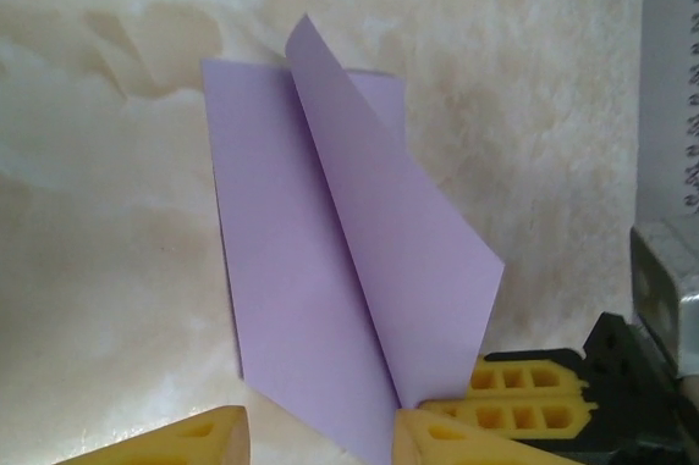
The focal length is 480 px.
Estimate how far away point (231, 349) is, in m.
0.15
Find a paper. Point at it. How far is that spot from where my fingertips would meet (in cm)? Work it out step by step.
Where the fingertips would meet: pixel (321, 432), depth ~ 9.4 cm
Paper: pixel (364, 283), depth ~ 17.8 cm
Forward = object depth - fingertip depth = 17.8 - 9.4 = 8.4 cm
Right of the fingertips ~ 1.7 cm
Down from the fingertips ~ -2.4 cm
Straight-line distance = sqrt(forward**2 + right**2 + down**2) = sqrt(8.4**2 + 1.7**2 + (-2.4)**2) = 8.9 cm
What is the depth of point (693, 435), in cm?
16.6
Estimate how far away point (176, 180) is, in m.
0.13
